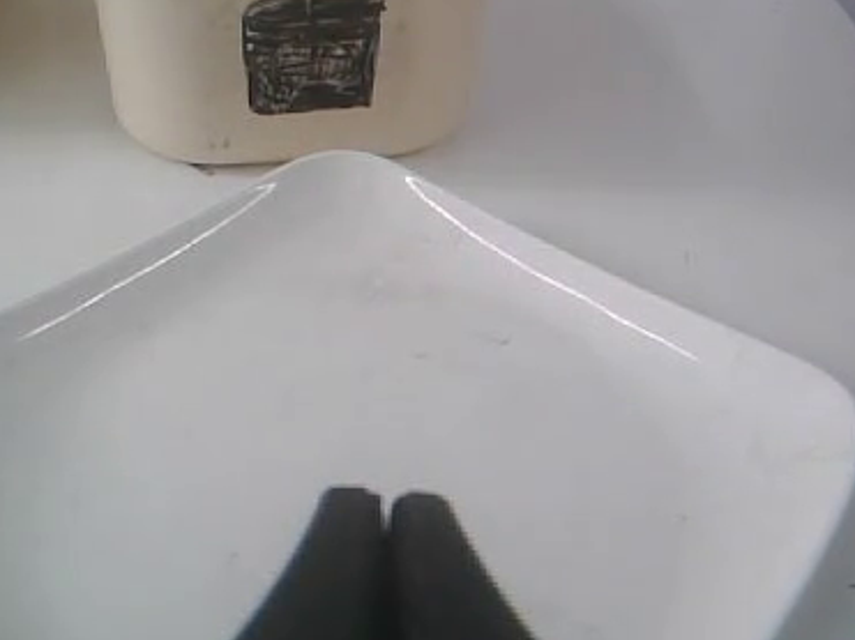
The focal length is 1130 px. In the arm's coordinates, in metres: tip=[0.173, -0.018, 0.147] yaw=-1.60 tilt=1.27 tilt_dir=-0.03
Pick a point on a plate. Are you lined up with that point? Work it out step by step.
Plate: at (342, 334)
Going straight down, the gripper lands: below the image
Error right in the image ~ -0.011 m
Error up in the image ~ 0.232 m
Image right, in the arm's axes = (cos(yaw), sin(yaw)) = (cos(-1.60), sin(-1.60)) = (-0.029, -1.000)
Image up, in the arm's axes = (-sin(yaw), cos(yaw)) = (1.000, -0.029)
Move = error right * image right + error up * image up = -0.011 * (-0.029, -1.000) + 0.232 * (1.000, -0.029) = (0.232, 0.004) m
New position = tip + move = (0.173, -0.018) + (0.232, 0.004) = (0.405, -0.014) m
Length of the move = sqrt(0.232**2 + 0.004**2) = 0.232 m
Lined up (within 0.02 m)? 0.232 >= 0.02, so no
